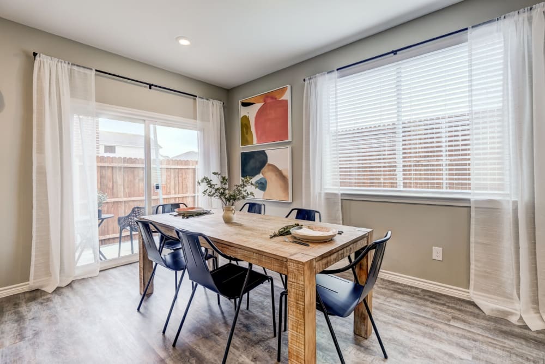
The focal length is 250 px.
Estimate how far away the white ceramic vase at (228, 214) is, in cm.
218.8
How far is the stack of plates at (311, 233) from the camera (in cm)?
156.9
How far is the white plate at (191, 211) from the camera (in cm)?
265.2
